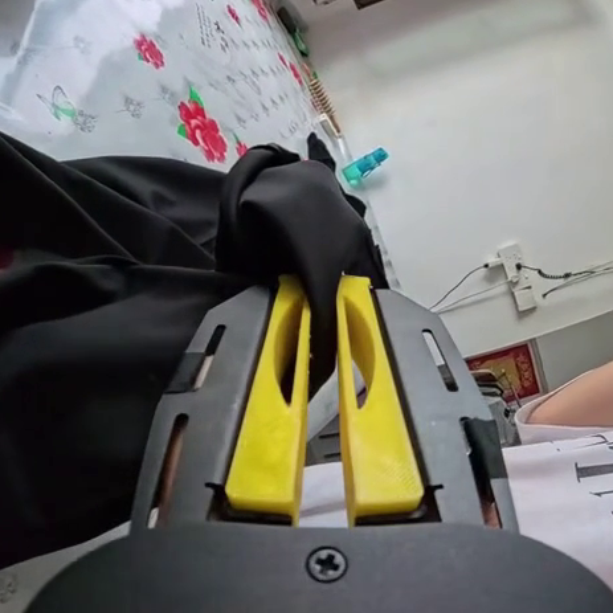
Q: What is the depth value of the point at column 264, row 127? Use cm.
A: 107.3
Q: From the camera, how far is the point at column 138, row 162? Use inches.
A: 18.5
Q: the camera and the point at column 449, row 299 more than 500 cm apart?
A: no
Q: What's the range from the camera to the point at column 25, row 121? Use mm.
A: 330
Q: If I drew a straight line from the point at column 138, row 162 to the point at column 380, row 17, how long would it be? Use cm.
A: 234.7
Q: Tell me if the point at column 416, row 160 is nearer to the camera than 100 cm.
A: no
